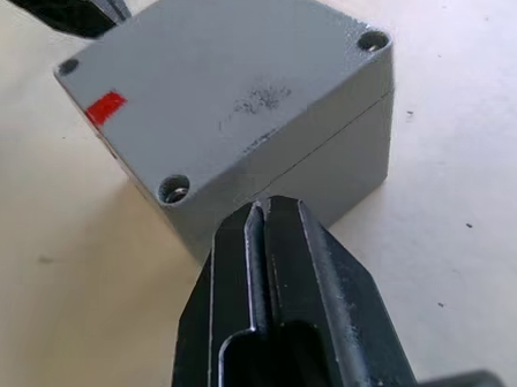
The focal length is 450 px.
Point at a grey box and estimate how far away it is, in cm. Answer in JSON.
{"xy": [241, 91], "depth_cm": 11.0}
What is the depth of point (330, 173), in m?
0.126
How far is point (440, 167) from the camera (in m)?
0.148
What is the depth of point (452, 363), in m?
0.116
